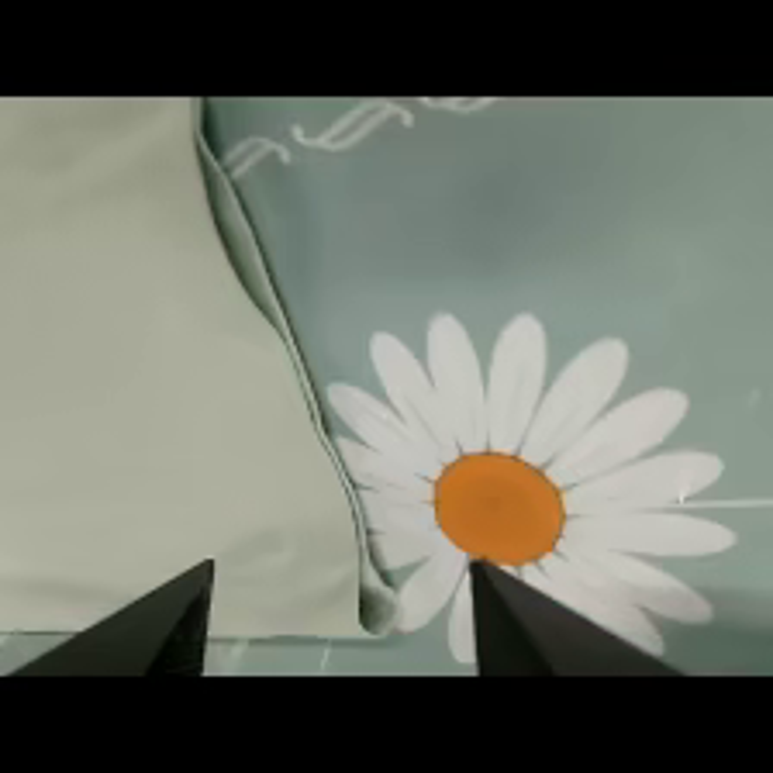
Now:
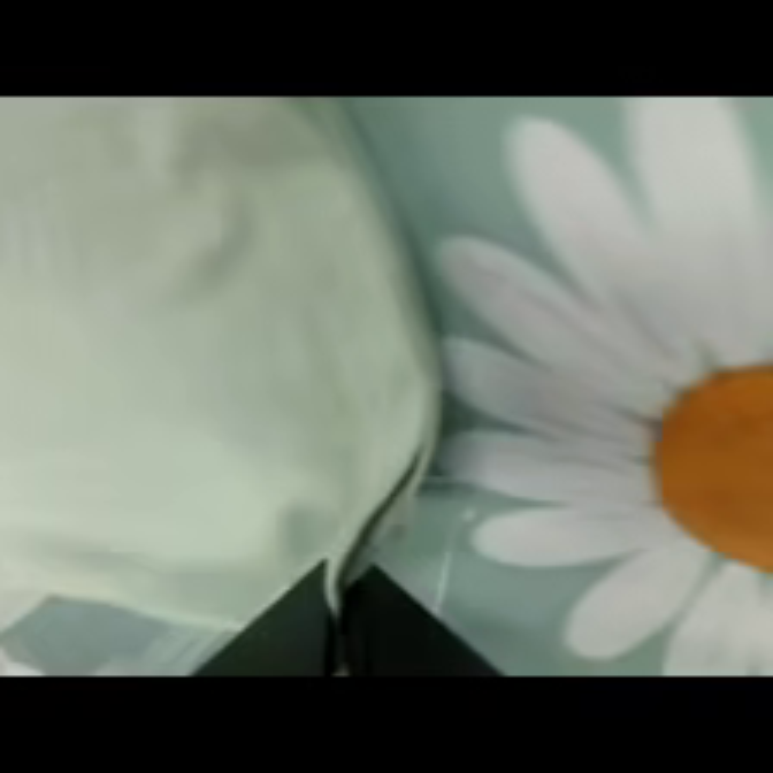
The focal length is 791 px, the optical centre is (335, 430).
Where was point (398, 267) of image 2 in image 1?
[308, 396]
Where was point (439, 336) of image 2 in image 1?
[330, 437]
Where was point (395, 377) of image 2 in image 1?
[302, 456]
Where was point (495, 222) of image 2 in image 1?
[358, 378]
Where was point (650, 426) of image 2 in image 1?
[433, 484]
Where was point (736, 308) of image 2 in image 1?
[466, 427]
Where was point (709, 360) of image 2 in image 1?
[459, 450]
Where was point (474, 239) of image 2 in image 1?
[347, 386]
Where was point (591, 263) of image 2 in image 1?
[403, 402]
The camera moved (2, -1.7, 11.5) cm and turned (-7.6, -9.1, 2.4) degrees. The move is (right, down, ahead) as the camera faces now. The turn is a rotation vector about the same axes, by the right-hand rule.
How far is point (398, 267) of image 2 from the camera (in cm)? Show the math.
In image 1: (308, 396)
Lens distortion: small
Corrected for the turn = (308, 396) rotated by (7.6, 9.1, -2.4) degrees = (431, 287)
Disparity in x = 431 - 398 = 33 px
Pixels from centre = 431 - 335 = 96 px
Depth = (focal length * move right - pixels from centre * move ahead) / disparity = (791 * 2 - 96 * 11.5) / 33 = (1582 - 1104) / 33 = 478 / 33 = 14.5 cm
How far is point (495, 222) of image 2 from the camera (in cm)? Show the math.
In image 1: (358, 378)
Lens distortion: small
Corrected for the turn = (358, 378) rotated by (7.6, 9.1, -2.4) degrees = (483, 265)
Disparity in y = 265 - 222 = 43 px
Pixels from centre = 265 - 430 = -165 px
Depth = (focal length * move down - pixels from centre * move ahead) / disparity = (791 * (-1.7) - (-165) * 11.5) / 43 = (-1344.7 - (-1897.5)) / 43 = 552.8 / 43 = 12.9 cm
